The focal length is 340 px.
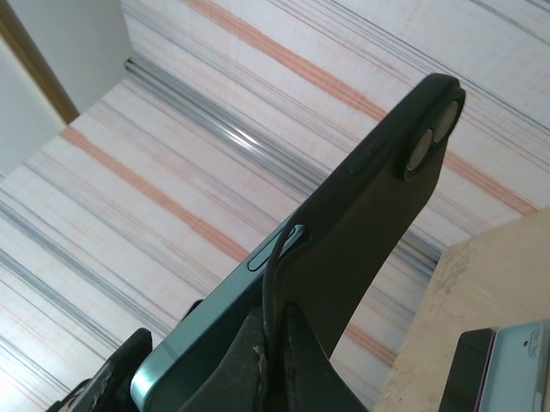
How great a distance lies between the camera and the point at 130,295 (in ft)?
2.353

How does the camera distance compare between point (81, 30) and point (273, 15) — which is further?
point (81, 30)

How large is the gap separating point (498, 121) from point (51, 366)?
884 millimetres

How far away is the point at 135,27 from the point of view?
812 millimetres

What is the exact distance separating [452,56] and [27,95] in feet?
7.282

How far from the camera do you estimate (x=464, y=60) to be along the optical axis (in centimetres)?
44.4

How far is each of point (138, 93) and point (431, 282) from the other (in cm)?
86.6

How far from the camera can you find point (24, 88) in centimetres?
185.9

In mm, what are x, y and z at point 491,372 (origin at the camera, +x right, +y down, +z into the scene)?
(279, 215, 427)

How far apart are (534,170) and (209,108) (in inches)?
27.64

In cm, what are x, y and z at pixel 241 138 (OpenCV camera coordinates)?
(-8.0, -16.9, 87.4)

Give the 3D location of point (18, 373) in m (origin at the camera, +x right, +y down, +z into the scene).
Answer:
(-0.482, 0.322, 0.638)

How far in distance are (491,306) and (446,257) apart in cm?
25.2

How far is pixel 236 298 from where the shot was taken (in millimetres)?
97

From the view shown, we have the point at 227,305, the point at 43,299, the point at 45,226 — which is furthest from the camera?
the point at 45,226

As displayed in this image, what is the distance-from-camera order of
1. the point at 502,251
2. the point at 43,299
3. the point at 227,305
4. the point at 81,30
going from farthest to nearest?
the point at 81,30, the point at 43,299, the point at 502,251, the point at 227,305

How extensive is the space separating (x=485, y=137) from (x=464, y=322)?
0.981ft

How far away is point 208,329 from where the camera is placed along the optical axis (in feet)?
0.316

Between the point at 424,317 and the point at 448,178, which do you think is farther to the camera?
the point at 424,317

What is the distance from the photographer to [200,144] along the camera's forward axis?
871 mm

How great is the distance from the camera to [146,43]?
834mm

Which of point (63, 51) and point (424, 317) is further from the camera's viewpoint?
point (63, 51)

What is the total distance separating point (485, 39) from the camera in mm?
411
